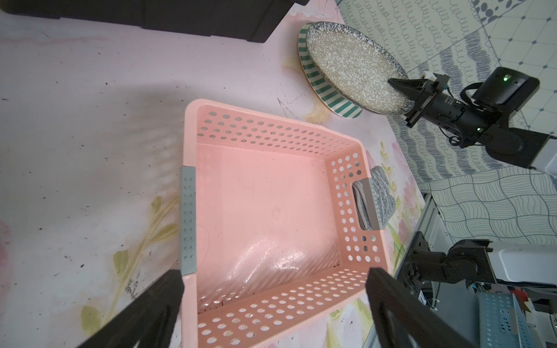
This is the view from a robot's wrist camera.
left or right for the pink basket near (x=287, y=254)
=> right
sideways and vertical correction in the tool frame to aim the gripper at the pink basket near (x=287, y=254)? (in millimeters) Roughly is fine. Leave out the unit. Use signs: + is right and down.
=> (19, 147)
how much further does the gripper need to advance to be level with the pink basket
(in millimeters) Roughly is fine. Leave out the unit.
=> 143
